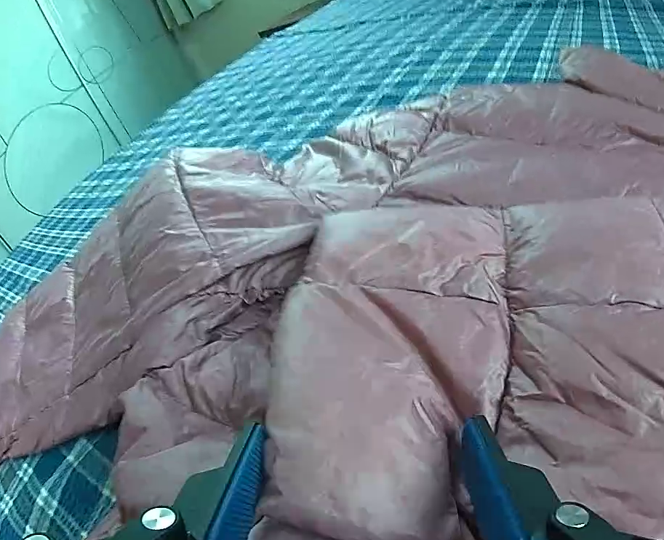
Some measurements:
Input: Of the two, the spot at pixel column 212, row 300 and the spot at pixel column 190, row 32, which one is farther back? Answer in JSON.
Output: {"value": "spot at pixel column 190, row 32"}
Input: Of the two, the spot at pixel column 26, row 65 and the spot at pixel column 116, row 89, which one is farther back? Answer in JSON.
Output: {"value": "spot at pixel column 116, row 89"}
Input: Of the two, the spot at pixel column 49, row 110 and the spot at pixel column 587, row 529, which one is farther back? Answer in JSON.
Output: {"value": "spot at pixel column 49, row 110"}
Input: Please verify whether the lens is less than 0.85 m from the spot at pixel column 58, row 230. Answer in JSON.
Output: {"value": true}
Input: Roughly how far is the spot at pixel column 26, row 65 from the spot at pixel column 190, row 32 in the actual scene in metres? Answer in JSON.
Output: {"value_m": 0.96}
